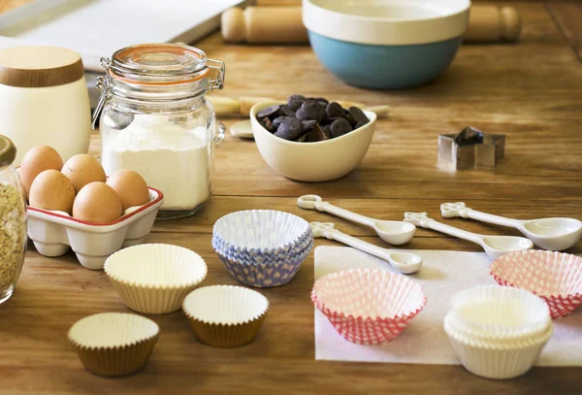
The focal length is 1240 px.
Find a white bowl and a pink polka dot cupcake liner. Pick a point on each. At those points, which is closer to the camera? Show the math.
White bowl: pixel (312, 152), depth ≈ 122.8 cm
Pink polka dot cupcake liner: pixel (368, 304), depth ≈ 99.1 cm
Depths: 99.1 < 122.8
Closer: pink polka dot cupcake liner
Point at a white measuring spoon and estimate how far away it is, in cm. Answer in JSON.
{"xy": [481, 240], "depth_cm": 111.1}
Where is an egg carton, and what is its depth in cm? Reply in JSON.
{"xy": [91, 234], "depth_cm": 105.0}
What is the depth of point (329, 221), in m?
1.17
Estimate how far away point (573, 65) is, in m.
1.71
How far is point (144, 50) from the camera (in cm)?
116.0
